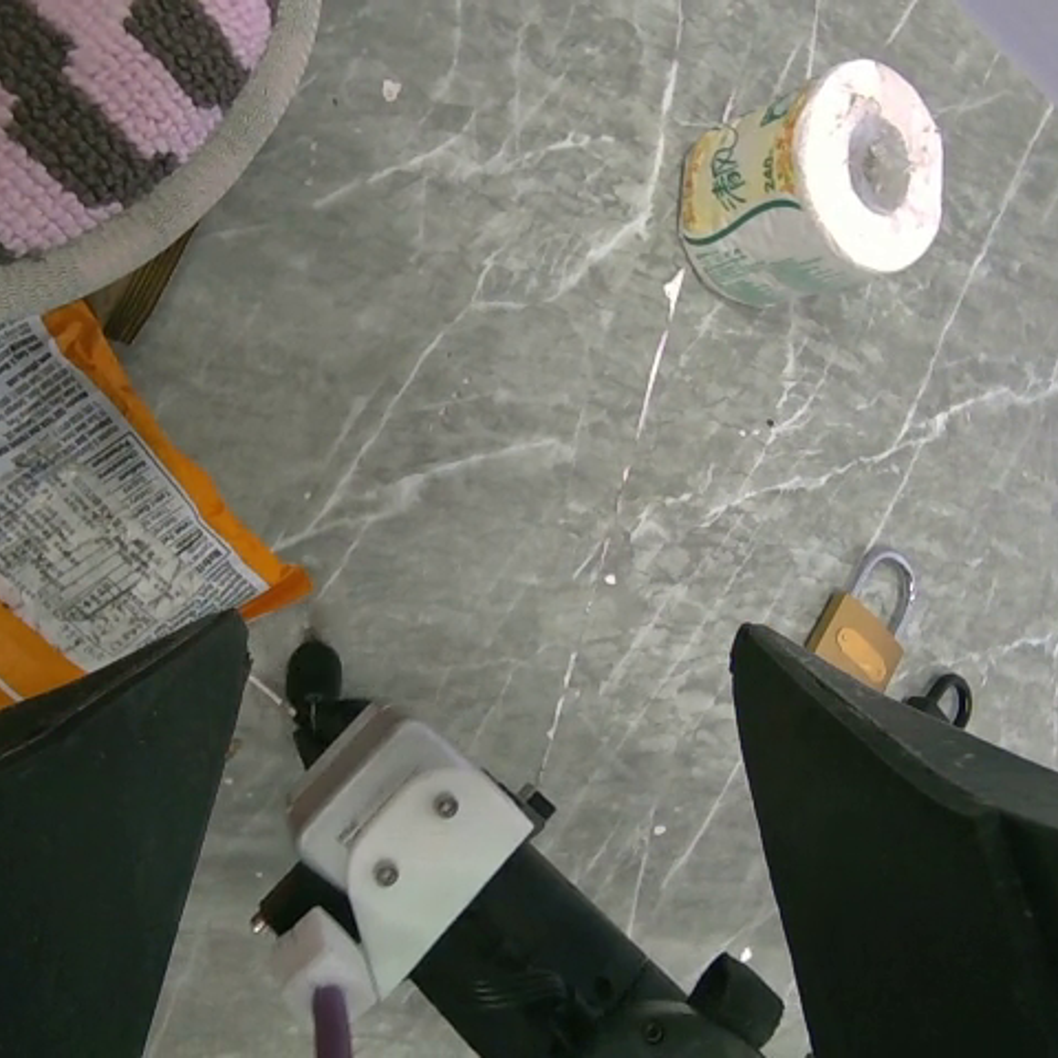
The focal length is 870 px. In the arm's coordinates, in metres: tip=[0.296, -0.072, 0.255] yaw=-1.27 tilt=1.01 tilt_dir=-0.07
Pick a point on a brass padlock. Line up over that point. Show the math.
Brass padlock: pixel (849, 638)
Spot straight below the gripper: (249, 593)
Error right in the picture ≈ 0.362 m
Error up in the picture ≈ -0.033 m
Picture right, in the arm's axes = (cos(yaw), sin(yaw)) = (cos(-1.27), sin(-1.27)) = (0.296, -0.955)
Picture up, in the arm's axes = (-sin(yaw), cos(yaw)) = (0.955, 0.296)
Move = error right × picture right + error up × picture up = 0.362 × (0.296, -0.955) + (-0.033) × (0.955, 0.296) = (0.076, -0.355) m
Target = tip + move = (0.296, -0.072) + (0.076, -0.355) = (0.372, -0.427) m
Length of the move = √(0.076² + (-0.355)²) = 0.363 m
Lined up already (within 0.02 m)? 0.363 ≥ 0.02, so no
